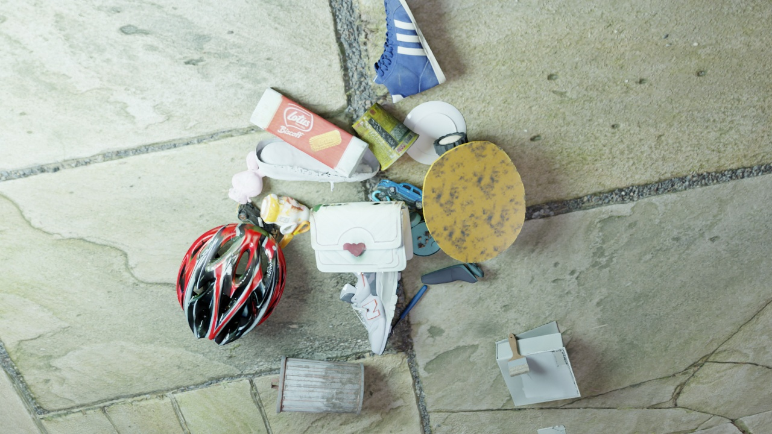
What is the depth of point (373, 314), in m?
1.21
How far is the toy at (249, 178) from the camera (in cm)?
112.8
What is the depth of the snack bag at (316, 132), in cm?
105.9
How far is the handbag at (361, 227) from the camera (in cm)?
114.3
